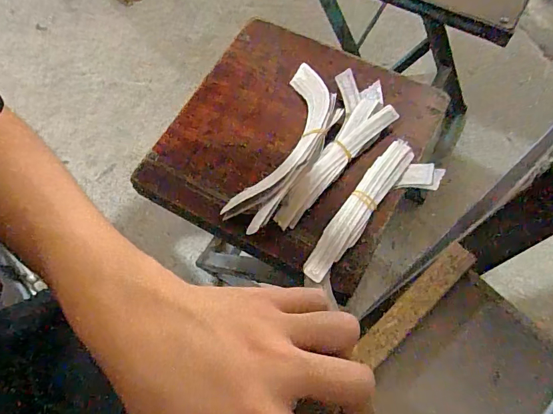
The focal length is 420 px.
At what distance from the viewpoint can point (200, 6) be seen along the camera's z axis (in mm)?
1302

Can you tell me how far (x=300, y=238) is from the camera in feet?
1.514

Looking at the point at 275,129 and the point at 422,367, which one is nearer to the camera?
the point at 422,367

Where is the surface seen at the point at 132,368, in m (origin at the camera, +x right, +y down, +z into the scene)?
(-0.070, 0.078, 0.200)

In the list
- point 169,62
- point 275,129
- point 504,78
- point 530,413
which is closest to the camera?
point 530,413

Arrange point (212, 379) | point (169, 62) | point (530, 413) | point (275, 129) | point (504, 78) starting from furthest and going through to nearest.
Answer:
point (169, 62) > point (504, 78) > point (275, 129) > point (530, 413) > point (212, 379)

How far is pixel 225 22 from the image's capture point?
125.8 cm

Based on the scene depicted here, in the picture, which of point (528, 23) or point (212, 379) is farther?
point (528, 23)

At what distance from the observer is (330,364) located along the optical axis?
0.206 meters

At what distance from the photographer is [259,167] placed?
0.494 m

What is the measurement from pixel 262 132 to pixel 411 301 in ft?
1.050

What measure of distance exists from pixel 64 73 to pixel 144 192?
3.014 ft

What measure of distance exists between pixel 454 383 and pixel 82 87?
123.6 centimetres

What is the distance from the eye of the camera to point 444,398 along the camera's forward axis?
243mm

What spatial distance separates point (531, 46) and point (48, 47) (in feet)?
4.657

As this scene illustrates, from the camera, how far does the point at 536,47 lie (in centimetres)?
117.3

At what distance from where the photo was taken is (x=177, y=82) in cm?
118.7

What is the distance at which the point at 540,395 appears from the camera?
24.2 cm

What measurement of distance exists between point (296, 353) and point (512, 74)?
117.5 cm

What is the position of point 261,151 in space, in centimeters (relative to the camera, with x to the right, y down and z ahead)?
(-1.8, -6.7, 50.4)

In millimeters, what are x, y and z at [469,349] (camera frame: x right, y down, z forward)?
(116, 85, 249)

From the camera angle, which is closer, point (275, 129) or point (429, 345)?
point (429, 345)

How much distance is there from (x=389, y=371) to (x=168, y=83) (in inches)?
43.85
